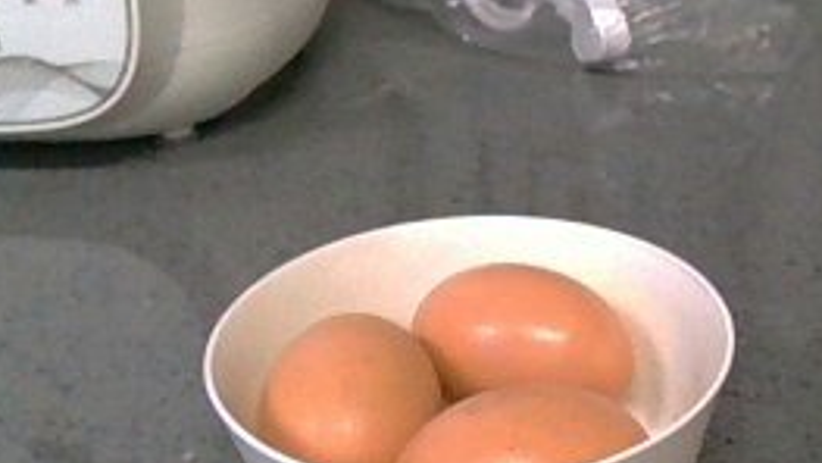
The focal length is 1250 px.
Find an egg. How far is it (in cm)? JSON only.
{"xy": [501, 323], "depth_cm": 29.9}
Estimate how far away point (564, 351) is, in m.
0.297
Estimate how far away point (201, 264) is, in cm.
41.5
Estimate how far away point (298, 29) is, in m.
0.535
